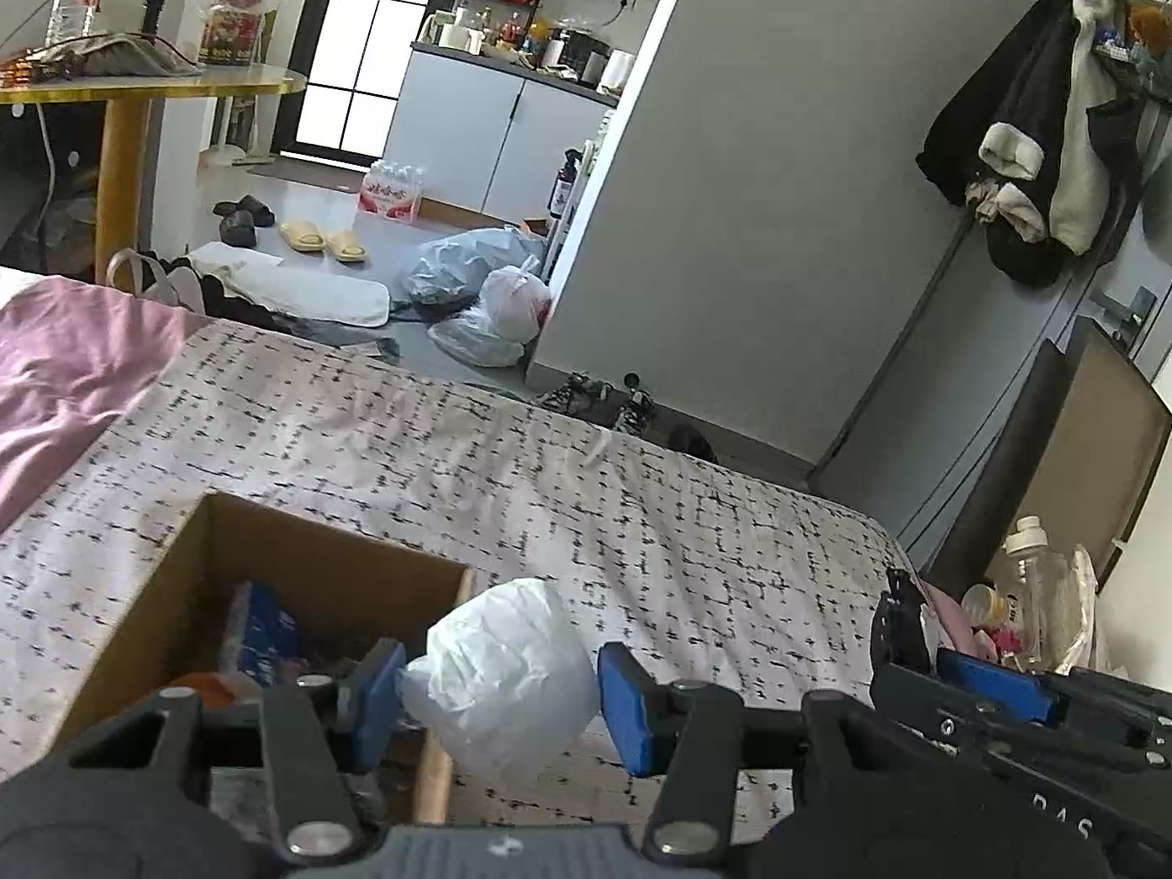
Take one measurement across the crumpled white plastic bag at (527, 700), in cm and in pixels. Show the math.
Real span ~ 4.2 cm
Endpoints: (448, 615), (570, 747)
Apparent span = sqrt((570 - 448)**2 + (747 - 615)**2) = 180 px
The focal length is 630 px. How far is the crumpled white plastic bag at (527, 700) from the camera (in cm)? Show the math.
Depth = focal length * real span / apparent span = 630 * 4.2 / 180 = 14.7 cm
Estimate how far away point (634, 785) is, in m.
0.354
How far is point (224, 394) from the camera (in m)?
0.535
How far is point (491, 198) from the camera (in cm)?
247.7
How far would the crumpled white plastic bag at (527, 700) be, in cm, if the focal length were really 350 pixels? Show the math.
Depth = focal length * real span / apparent span = 350 * 4.2 / 180 = 8.2 cm
